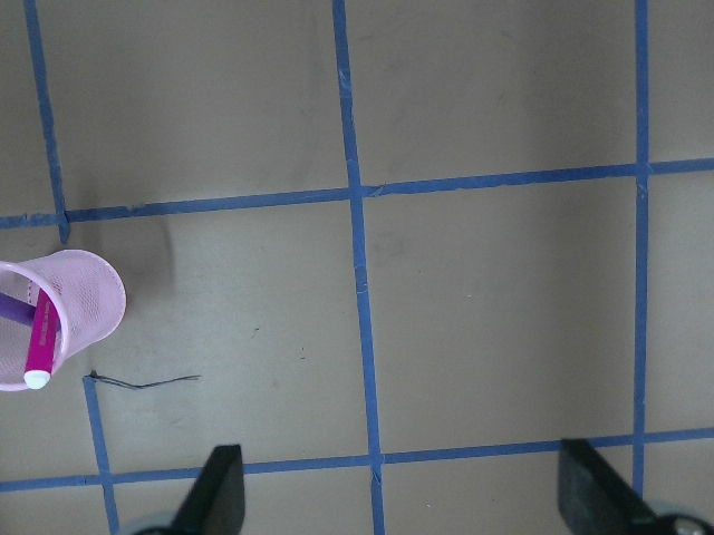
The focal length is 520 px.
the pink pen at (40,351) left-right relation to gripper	left
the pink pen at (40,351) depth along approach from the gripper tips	19 centimeters
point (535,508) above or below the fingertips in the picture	below
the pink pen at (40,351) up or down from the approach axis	down
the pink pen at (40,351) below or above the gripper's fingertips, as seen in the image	above
